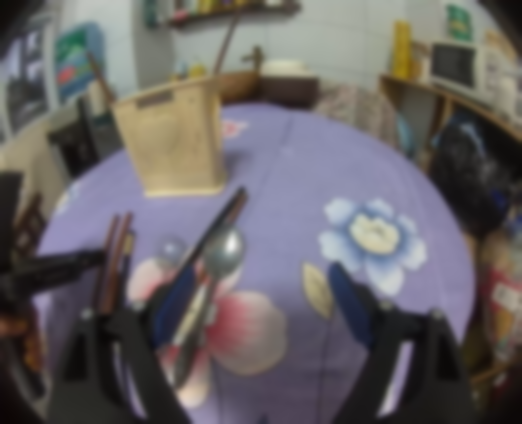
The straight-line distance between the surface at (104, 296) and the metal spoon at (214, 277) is 5.0 inches.
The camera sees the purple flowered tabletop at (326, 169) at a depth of 12.1 inches.
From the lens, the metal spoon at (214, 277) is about 6.9 inches away.
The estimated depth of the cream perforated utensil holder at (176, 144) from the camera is 8.7 inches.
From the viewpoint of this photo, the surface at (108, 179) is 13.1 inches away.
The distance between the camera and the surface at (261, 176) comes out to 11.8 inches.
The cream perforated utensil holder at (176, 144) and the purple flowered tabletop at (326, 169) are 8.9 inches apart.
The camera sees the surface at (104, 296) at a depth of 5.8 inches.
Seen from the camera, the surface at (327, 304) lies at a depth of 6.0 inches.
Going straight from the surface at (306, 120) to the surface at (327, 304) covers 18.7 inches.
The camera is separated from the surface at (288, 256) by 7.6 inches.
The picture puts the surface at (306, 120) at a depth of 19.4 inches.
